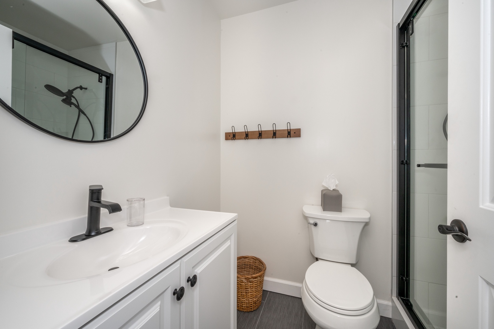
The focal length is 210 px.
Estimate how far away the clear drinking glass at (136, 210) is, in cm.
94.5
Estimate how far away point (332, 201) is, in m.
1.50
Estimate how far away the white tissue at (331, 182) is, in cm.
157.5
